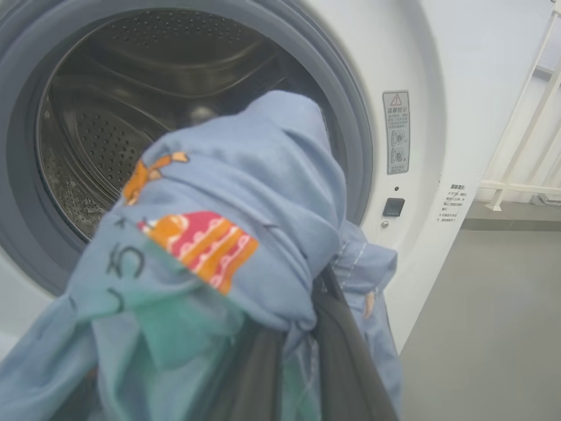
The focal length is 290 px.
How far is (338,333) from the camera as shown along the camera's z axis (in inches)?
2.55

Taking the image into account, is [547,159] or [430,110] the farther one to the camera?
[547,159]

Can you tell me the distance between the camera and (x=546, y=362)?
687 mm

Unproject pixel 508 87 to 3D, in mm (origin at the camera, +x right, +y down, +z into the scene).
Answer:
(220, -120, 258)

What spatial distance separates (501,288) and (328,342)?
1.25 metres

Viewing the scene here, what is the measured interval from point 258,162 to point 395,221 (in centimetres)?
29.1

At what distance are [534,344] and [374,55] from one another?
3.283 feet

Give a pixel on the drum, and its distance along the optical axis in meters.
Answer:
(108, 134), 0.548 meters

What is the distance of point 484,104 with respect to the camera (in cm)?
26.1

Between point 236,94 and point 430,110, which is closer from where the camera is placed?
point 430,110

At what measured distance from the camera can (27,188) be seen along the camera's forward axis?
256 mm

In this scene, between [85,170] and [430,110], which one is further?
[85,170]

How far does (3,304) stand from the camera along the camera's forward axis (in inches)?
10.38

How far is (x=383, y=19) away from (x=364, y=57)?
3.0 cm

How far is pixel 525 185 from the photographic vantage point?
147.1 cm

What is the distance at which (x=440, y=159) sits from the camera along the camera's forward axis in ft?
0.92

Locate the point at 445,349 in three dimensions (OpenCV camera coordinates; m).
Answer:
(0.444, 0.376, 0.711)

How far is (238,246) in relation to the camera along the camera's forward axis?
0.218ft
